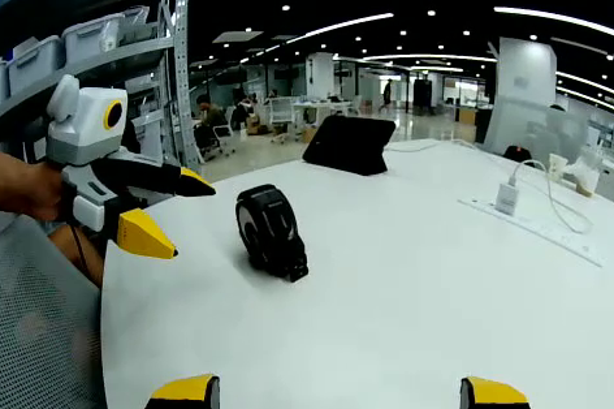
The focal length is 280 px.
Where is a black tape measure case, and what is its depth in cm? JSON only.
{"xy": [266, 218], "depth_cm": 27.1}
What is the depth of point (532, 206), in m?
0.477
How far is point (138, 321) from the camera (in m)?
0.227
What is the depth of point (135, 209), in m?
0.152
